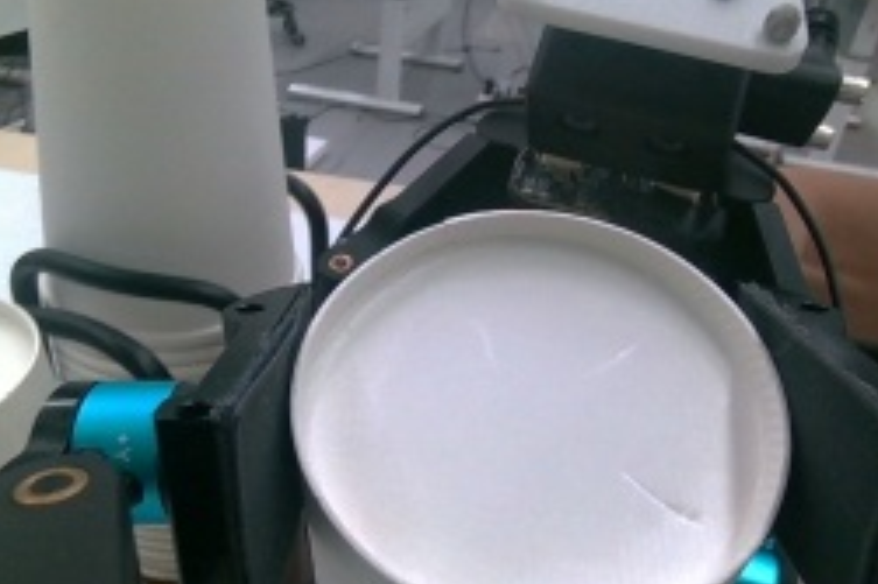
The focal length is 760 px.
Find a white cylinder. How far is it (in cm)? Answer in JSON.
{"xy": [152, 64], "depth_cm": 17.2}
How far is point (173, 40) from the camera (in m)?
0.17
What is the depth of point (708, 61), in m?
0.14
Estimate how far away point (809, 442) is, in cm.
8.6
